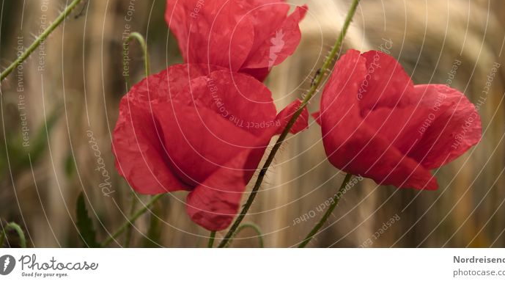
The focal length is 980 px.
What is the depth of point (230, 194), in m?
0.362
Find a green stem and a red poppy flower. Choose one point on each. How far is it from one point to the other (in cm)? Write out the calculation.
Green stem: at (297, 114), depth: about 36.1 cm
Red poppy flower: at (196, 136), depth: about 36.4 cm
Offset in the image plane: about 3.9 cm
Depth offset = 36.4 - 36.1 = 0.3 cm
Total distance = sqrt(offset in the image plane^2 + depth offset^2) = sqrt(3.9^2 + 0.3^2) = 3.9 cm
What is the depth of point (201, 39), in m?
0.385
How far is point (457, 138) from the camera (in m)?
0.384
